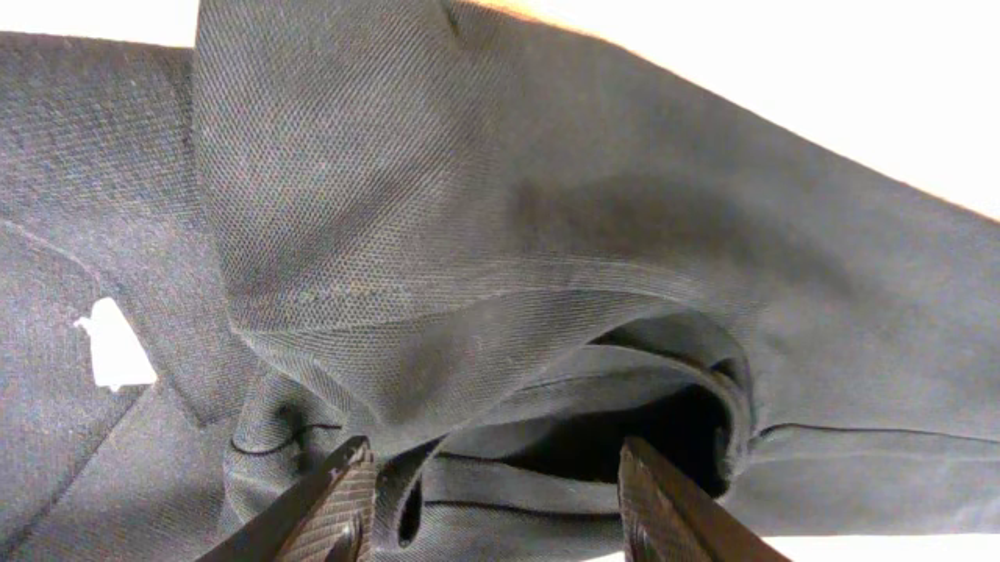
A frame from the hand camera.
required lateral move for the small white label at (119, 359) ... left
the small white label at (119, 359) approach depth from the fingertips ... 2.0 in
